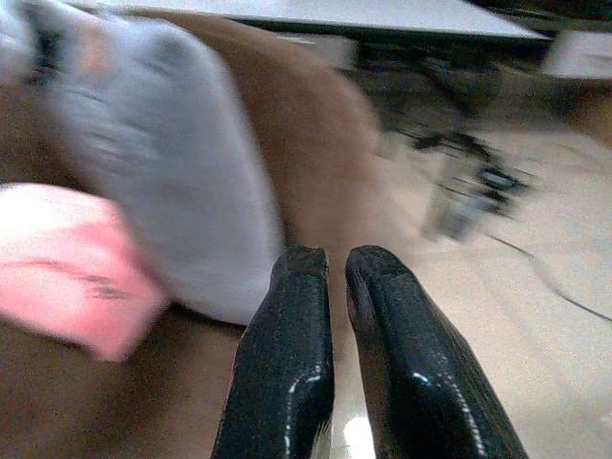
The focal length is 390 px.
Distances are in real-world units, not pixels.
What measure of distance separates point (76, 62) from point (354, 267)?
0.33 metres

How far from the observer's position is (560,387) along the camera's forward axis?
3.122 feet

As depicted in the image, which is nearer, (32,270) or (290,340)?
(290,340)

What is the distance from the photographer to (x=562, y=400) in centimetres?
92.8

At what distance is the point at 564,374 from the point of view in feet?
3.22

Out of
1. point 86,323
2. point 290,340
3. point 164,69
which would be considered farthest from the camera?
point 86,323

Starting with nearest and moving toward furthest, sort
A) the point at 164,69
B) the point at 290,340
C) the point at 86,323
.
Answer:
1. the point at 290,340
2. the point at 164,69
3. the point at 86,323

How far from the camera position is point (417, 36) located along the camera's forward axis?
902 mm

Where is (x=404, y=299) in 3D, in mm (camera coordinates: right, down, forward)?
(18, 13, 69)

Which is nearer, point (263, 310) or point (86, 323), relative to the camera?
point (263, 310)

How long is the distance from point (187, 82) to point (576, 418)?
108.4cm

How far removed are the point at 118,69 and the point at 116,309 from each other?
308mm

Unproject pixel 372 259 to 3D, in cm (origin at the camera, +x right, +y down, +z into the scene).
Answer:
(1.5, 0.8, 8.6)

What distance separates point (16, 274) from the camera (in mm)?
490

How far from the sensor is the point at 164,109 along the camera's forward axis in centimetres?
30.4

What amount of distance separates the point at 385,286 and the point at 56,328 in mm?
507

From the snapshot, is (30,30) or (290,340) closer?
(290,340)

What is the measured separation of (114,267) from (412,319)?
0.52 meters

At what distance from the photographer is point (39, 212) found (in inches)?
22.60

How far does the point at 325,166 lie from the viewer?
54.0 cm

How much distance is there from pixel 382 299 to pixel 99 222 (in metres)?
0.59

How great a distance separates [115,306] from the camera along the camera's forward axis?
1.591 ft

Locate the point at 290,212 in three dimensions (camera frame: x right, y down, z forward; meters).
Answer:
(-0.018, -0.018, 0.547)
